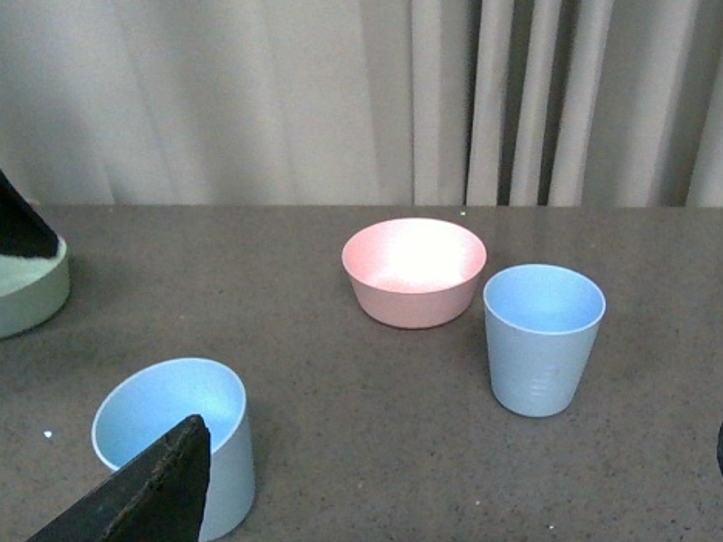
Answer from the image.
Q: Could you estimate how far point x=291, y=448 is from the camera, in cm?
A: 40.2
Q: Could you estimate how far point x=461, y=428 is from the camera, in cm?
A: 40.7
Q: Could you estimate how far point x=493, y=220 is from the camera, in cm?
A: 67.2
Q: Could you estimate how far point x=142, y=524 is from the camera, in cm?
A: 7.9
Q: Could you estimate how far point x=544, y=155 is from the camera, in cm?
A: 66.2
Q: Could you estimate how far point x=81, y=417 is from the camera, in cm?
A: 44.1
